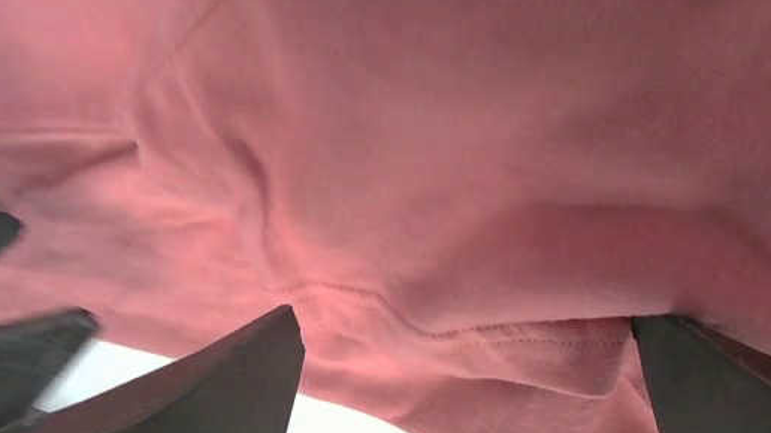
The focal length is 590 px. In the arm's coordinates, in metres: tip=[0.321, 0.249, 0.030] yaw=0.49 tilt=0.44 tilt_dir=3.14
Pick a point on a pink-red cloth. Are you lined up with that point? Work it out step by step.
Pink-red cloth: pixel (475, 118)
Spot straight below the gripper: (488, 257)
Gap right in the picture ≈ -0.005 m
Gap up in the picture ≈ 0.040 m
Picture right, in the arm's axes = (cos(yaw), sin(yaw)) = (cos(0.49), sin(0.49)) = (0.882, 0.471)
Picture up, in the arm's axes = (-sin(yaw), cos(yaw)) = (-0.471, 0.882)
Move = gap right * picture right + gap up * picture up = -0.005 * (0.882, 0.471) + 0.040 * (-0.471, 0.882) = (-0.023, 0.033) m
Target = tip + move = (0.321, 0.249) + (-0.023, 0.033) = (0.298, 0.282) m
Distance to move = sqrt((-0.023)^2 + 0.033^2) = 0.040 m
Lined up (within 0.02 m)? 0.040 >= 0.02, so no
